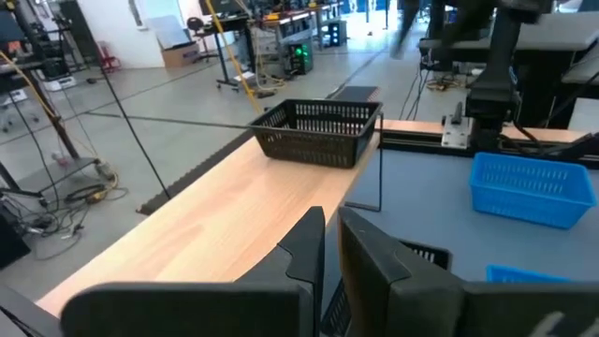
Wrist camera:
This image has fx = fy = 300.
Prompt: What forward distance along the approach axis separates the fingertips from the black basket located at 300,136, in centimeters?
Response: Approx. 27.1 cm.

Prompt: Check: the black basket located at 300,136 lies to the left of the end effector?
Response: Yep.

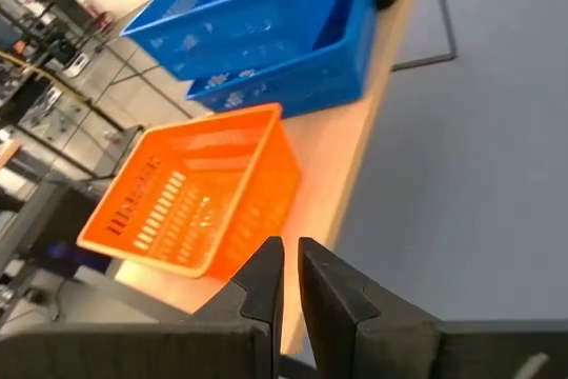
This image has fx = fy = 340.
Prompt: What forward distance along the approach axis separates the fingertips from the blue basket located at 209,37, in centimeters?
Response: Approx. 16.6 cm.

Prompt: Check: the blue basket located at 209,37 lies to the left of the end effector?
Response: Yep.

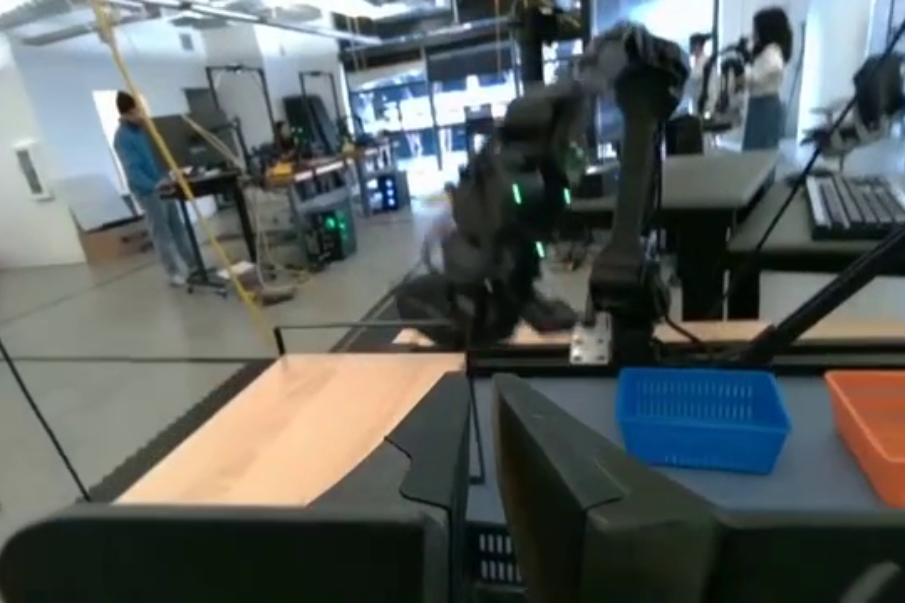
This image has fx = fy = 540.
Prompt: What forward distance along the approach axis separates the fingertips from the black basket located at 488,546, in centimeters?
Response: Approx. 24.3 cm.

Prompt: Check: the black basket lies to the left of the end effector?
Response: Nope.

